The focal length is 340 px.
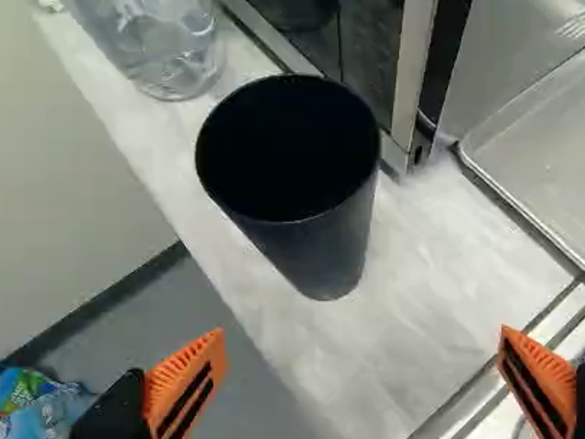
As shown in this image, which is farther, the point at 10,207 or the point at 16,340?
the point at 16,340

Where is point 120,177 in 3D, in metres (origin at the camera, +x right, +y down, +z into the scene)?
(-0.443, -0.101, 1.029)

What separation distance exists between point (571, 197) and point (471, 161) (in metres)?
0.104

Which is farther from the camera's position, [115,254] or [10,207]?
[115,254]

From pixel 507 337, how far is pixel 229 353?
1064mm

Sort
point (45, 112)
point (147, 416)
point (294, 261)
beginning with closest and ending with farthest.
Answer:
1. point (147, 416)
2. point (294, 261)
3. point (45, 112)

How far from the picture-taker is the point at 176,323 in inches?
46.67

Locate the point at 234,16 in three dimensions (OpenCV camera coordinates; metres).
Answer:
(-0.069, -0.252, 0.486)

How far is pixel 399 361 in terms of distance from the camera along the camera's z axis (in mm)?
265

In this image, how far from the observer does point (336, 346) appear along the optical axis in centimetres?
28.3

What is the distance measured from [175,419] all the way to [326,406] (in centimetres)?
16.5

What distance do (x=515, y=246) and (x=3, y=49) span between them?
858 mm

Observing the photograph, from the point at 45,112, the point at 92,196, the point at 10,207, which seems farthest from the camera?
the point at 92,196

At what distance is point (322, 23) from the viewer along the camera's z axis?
11.24 inches

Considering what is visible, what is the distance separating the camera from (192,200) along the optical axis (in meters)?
0.380

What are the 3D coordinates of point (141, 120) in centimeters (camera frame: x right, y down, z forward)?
(-16.4, -10.7, 44.0)

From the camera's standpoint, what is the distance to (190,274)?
1.255 m

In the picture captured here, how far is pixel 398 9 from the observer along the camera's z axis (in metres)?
0.199

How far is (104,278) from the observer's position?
127.3 centimetres

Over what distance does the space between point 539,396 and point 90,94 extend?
0.530 meters

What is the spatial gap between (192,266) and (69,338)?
451mm

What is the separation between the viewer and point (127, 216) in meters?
1.138
